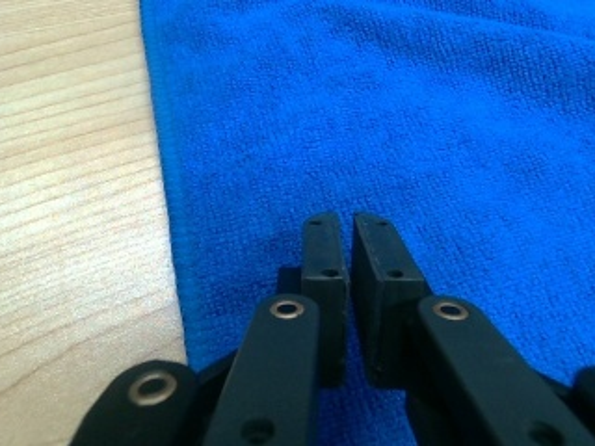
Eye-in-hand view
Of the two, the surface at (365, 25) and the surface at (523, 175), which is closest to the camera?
The surface at (523, 175).

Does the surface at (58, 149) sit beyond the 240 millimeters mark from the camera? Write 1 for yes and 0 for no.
0

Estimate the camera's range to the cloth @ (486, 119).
~146 millimeters.

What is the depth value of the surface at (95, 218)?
~126 millimeters.

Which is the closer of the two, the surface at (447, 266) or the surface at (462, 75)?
The surface at (447, 266).

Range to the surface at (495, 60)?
~155 millimeters.

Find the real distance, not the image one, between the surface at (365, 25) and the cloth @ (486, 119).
~61 millimeters.

